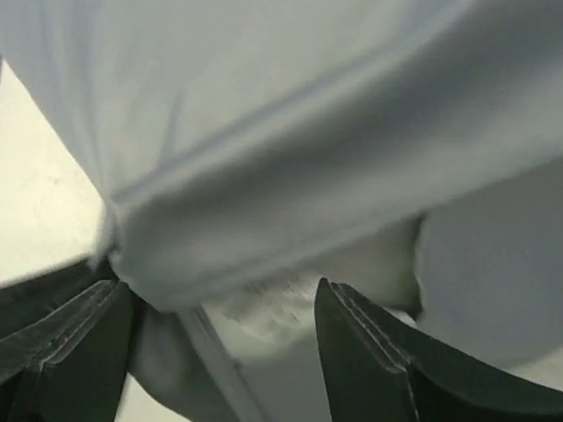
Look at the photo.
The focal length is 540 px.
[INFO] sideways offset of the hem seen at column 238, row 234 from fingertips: 0.9 cm right
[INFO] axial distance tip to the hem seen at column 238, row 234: 3.7 cm
